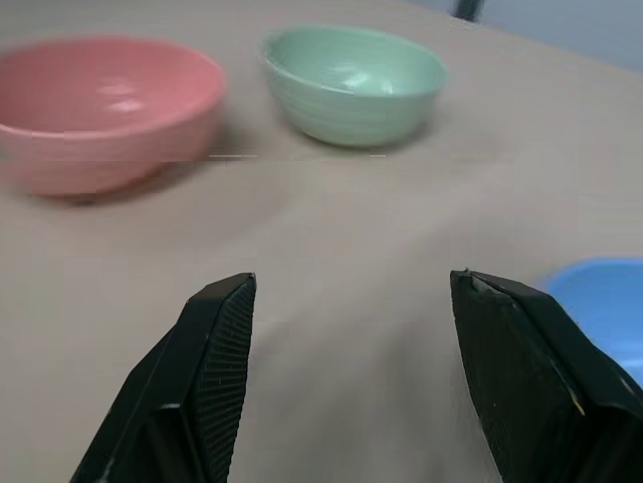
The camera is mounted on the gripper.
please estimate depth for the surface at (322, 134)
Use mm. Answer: 273
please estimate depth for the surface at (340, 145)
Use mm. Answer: 301
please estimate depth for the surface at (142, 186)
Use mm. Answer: 241
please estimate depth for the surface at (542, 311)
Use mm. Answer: 70
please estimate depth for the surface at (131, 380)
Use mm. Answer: 61
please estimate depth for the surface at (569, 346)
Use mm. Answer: 62
